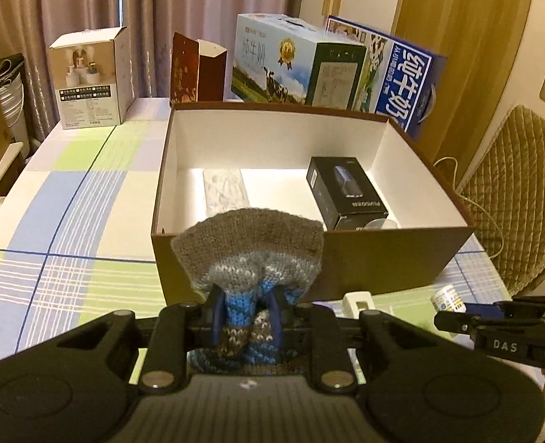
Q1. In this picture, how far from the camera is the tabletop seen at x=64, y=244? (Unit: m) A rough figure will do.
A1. 0.33

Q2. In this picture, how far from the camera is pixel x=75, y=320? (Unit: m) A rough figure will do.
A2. 0.27

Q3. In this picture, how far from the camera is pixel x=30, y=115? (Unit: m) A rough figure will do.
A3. 1.15

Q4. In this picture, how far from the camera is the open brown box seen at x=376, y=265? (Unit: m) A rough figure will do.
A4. 0.30

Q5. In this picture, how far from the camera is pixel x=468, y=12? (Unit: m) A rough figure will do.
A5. 0.54

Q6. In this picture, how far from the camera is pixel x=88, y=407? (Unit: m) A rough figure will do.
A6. 0.04

